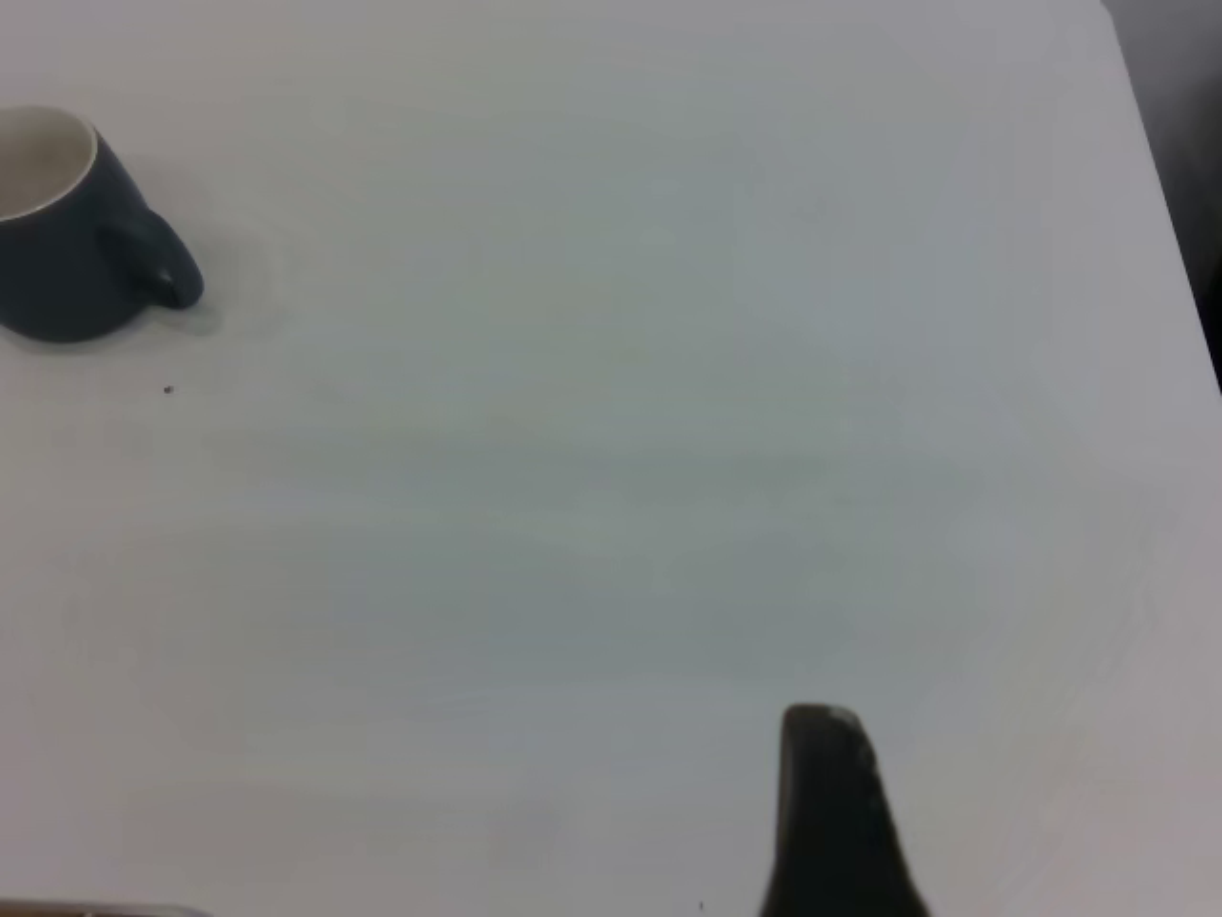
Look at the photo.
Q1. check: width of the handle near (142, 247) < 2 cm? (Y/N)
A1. N.

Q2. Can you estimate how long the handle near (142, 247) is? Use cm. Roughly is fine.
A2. 5

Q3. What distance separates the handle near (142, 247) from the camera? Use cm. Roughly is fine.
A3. 55

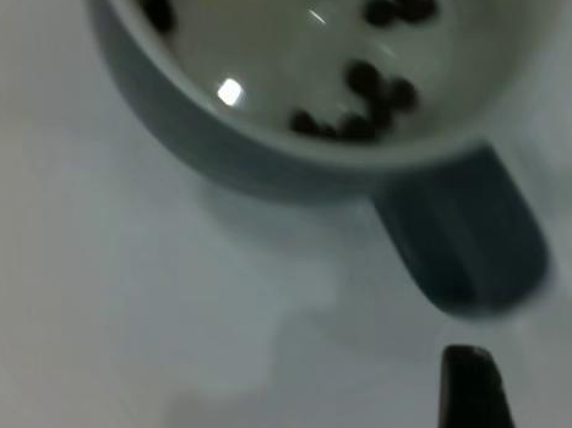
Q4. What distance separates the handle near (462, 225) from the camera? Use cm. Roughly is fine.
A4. 21

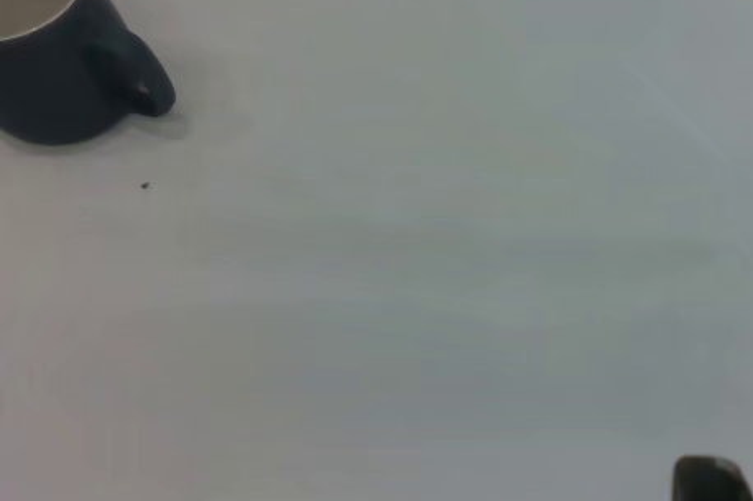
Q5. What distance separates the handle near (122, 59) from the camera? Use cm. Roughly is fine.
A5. 55

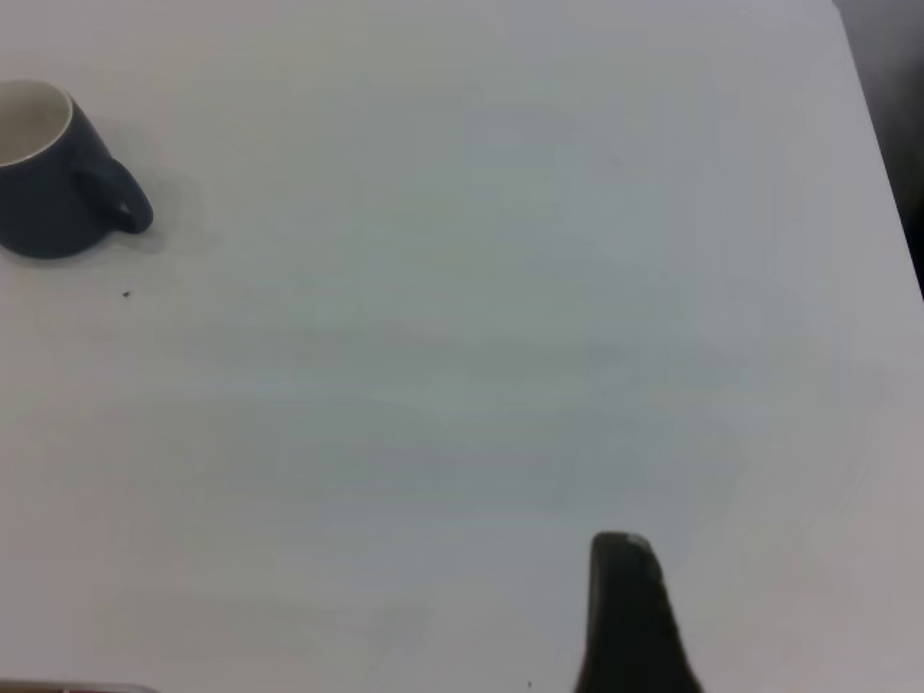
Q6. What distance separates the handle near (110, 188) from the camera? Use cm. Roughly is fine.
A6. 56

